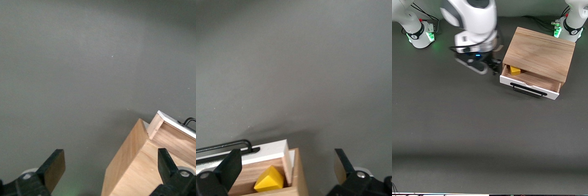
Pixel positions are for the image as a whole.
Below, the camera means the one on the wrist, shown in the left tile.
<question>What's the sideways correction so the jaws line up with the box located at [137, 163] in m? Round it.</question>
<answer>right by 0.05 m</answer>
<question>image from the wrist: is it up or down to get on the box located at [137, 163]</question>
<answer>down</answer>
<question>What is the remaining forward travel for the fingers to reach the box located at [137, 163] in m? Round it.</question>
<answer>approximately 0.25 m</answer>
